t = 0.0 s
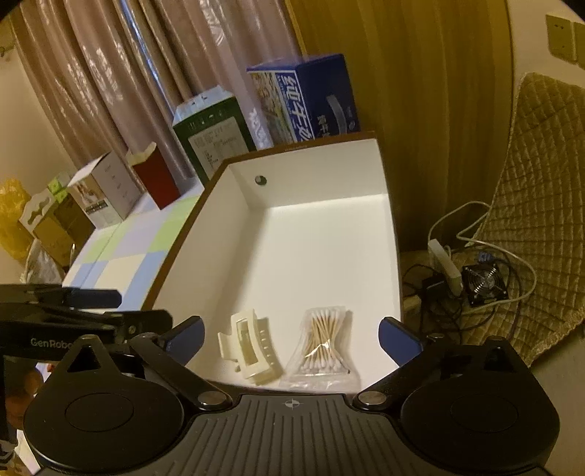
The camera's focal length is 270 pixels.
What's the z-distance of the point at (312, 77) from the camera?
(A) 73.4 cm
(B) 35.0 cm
(B) 35.0 cm
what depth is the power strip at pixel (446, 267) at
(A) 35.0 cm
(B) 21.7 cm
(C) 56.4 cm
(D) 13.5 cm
(C) 56.4 cm
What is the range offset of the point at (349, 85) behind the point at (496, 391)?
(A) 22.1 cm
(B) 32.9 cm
(B) 32.9 cm
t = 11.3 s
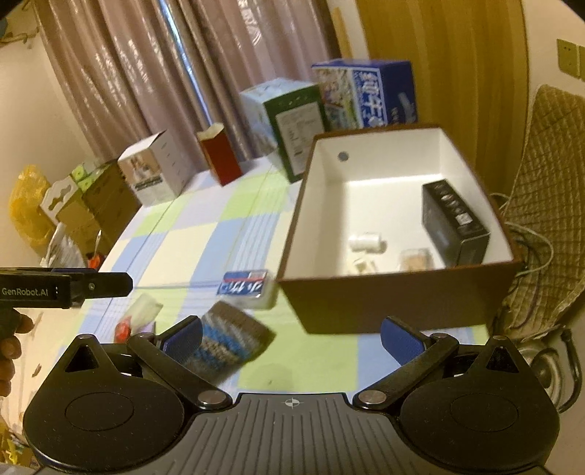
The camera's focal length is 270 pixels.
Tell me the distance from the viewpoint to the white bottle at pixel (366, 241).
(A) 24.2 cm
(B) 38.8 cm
(B) 38.8 cm
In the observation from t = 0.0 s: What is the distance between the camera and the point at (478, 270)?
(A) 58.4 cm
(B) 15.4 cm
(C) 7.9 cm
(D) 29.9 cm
(A) 58.4 cm
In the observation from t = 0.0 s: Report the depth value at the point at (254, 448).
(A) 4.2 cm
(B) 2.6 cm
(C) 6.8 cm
(A) 4.2 cm
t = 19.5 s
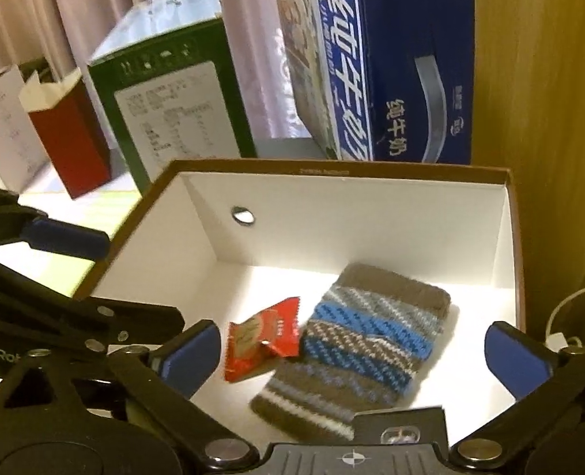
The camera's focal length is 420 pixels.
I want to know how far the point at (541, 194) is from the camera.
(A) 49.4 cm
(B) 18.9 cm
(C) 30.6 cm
(A) 49.4 cm
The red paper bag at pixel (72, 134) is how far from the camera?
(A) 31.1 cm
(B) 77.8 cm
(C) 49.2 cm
(C) 49.2 cm
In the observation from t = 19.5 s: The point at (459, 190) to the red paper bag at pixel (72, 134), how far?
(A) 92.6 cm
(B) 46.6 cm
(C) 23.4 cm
(B) 46.6 cm
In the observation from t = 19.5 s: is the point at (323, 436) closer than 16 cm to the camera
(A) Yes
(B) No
(B) No
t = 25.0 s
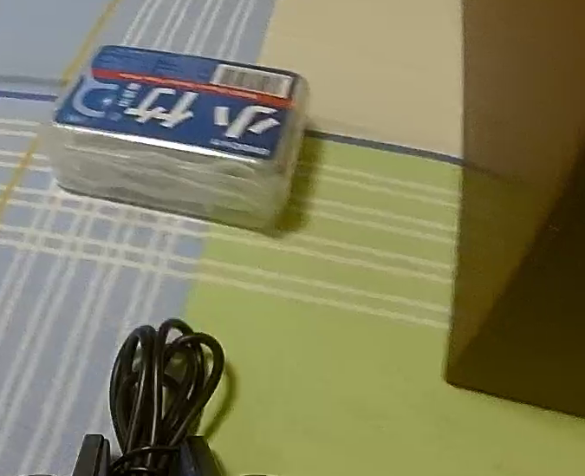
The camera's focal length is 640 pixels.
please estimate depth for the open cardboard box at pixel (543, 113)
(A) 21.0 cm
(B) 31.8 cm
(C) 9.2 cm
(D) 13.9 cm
(D) 13.9 cm
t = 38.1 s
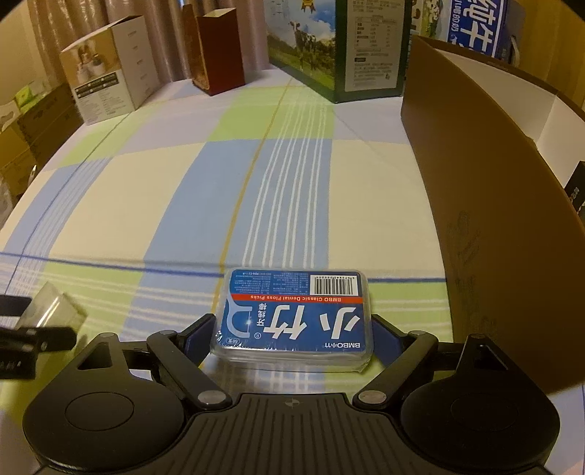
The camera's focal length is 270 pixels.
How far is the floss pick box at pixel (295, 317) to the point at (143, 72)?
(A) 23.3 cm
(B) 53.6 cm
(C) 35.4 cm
(B) 53.6 cm
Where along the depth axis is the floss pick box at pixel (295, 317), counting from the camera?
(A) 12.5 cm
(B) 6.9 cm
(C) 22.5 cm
(A) 12.5 cm
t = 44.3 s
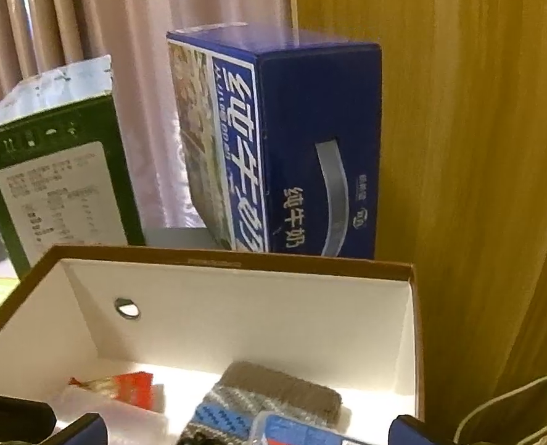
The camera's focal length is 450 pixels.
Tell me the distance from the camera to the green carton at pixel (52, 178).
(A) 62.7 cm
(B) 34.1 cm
(B) 34.1 cm
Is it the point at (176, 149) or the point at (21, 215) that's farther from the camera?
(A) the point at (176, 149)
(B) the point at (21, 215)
(A) the point at (176, 149)
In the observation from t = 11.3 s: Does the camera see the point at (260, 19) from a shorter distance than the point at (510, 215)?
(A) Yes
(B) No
(B) No
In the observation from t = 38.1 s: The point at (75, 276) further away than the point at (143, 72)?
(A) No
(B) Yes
(A) No
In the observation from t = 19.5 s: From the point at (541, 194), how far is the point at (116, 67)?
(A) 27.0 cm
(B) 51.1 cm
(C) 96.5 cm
(B) 51.1 cm
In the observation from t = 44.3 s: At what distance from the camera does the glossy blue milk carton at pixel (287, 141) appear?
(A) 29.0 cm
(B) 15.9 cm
(A) 29.0 cm
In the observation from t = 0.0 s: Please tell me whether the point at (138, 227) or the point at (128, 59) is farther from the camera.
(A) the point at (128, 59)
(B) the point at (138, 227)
(A) the point at (128, 59)
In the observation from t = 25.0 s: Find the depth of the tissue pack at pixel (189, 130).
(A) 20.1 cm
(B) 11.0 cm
(A) 20.1 cm
